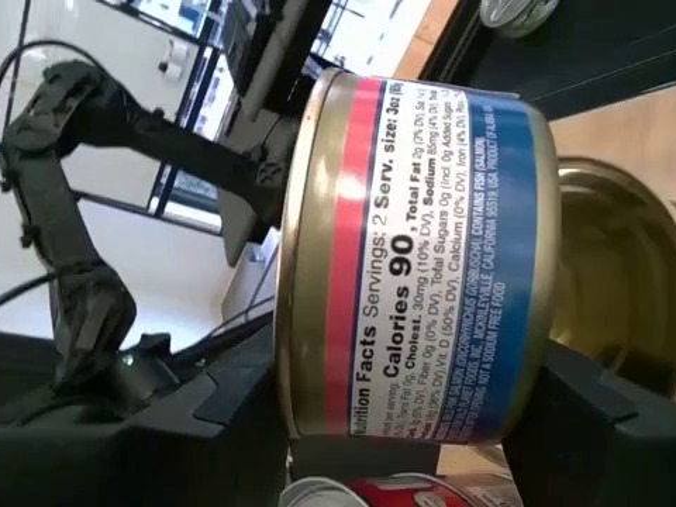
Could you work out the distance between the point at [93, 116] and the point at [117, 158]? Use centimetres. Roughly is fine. 298
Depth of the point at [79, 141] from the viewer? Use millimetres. 479
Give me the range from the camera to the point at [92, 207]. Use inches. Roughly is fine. 128
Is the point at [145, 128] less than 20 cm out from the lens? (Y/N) N.
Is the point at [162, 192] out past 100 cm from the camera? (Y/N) Y.
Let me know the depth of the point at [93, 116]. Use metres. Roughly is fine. 0.48
